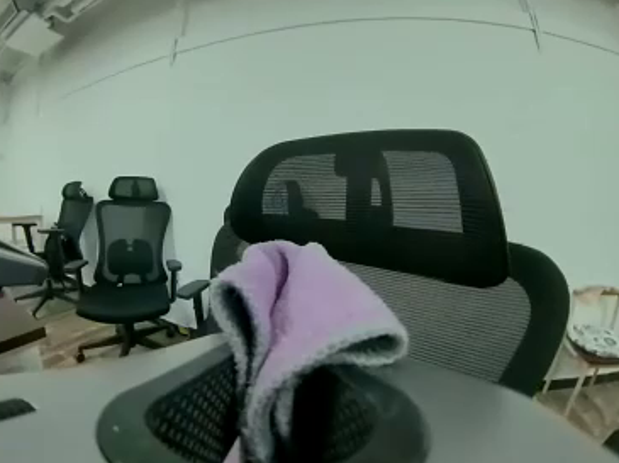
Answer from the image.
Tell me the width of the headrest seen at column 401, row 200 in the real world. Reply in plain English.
The headrest seen at column 401, row 200 is roughly 177mm across.
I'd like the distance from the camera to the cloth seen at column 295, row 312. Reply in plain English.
The range from the camera to the cloth seen at column 295, row 312 is 85mm.
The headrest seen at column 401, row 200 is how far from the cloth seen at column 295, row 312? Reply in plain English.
The segment joining the cloth seen at column 295, row 312 and the headrest seen at column 401, row 200 has a length of 252mm.
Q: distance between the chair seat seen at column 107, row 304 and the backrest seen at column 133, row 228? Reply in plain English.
The chair seat seen at column 107, row 304 and the backrest seen at column 133, row 228 are 584mm apart.
